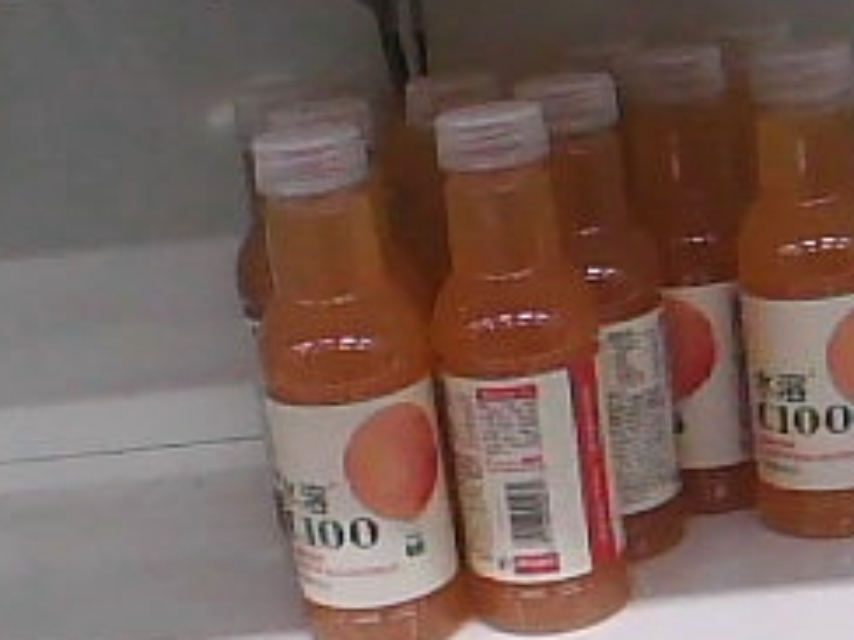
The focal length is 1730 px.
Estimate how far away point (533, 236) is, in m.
0.627
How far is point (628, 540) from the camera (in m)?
0.712
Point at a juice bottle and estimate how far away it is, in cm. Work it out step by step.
Position in the image: (817, 232)
Edge pixels: (801, 46), (835, 538)
Span in pixels = sqrt((835 - 801)^2 + (538 - 46)^2) = 493 px
Real span ≈ 19.8 cm
Depth = focal length * real span / span in pixels = 1730 * 19.8 / 493 = 69.5 cm
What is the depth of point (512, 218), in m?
0.621
